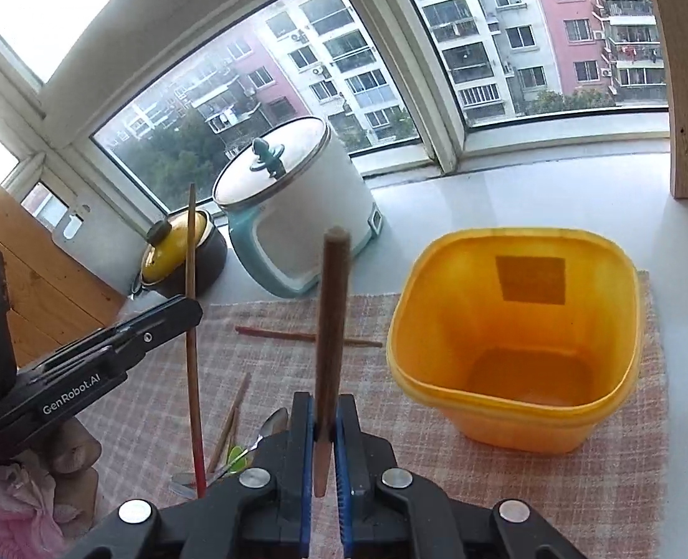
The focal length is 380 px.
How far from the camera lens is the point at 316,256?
0.460 m

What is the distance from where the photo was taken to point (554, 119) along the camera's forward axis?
445 mm

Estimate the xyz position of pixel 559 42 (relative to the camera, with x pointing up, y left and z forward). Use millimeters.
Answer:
(302, -277, 359)

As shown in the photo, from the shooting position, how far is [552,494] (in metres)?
0.226

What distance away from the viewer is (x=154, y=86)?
55.6 cm

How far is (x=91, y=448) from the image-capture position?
0.540 feet

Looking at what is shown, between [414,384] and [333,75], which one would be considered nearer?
[414,384]

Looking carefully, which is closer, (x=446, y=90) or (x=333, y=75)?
(x=446, y=90)

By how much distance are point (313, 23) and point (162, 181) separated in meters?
0.507

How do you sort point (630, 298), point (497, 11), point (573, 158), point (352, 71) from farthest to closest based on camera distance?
point (352, 71) > point (573, 158) > point (497, 11) > point (630, 298)

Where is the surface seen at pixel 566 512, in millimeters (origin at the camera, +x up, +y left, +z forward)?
(-169, -171, 211)

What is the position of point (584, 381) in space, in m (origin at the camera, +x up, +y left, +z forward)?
(-0.080, -0.200, 0.264)

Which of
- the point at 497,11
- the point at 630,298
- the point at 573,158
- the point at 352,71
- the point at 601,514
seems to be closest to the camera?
the point at 630,298

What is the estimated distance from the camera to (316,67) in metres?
0.494

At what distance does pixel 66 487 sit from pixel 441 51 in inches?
22.53

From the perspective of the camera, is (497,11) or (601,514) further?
(497,11)

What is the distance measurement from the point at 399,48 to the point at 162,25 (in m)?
0.313

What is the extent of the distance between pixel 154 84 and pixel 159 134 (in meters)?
0.121

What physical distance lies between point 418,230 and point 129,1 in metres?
0.511

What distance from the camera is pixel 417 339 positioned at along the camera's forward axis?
0.798 feet

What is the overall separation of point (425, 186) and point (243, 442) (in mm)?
408

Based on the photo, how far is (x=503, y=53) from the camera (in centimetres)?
40.1

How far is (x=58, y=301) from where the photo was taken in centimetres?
62.3
